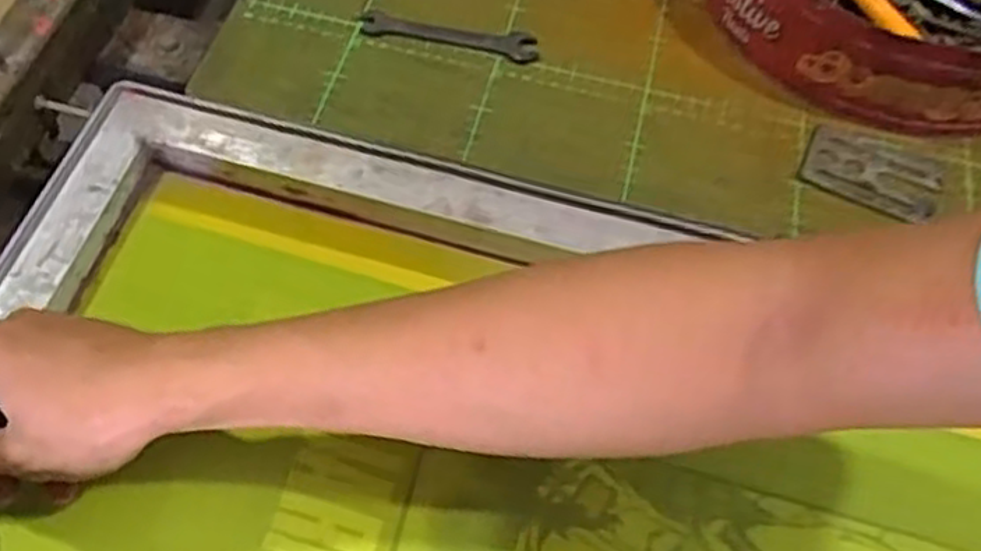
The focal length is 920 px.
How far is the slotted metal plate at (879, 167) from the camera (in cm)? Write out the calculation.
Edges: (804, 150), (943, 196)
Real span across the line of sight ~ 9.2 cm
Span in pixels = sqrt((943 - 804)**2 + (196 - 150)**2) = 146 px
Distance from the camera = focal length * real span / span in pixels = 920 * 9.2 / 146 = 58.0 cm
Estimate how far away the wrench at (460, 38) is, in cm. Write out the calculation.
Edges: (359, 19), (540, 52)
Real span across the line of sight ~ 13.0 cm
Span in pixels = sqrt((540 - 359)**2 + (52 - 19)**2) = 184 px
Distance from the camera = focal length * real span / span in pixels = 920 * 13.0 / 184 = 65.0 cm
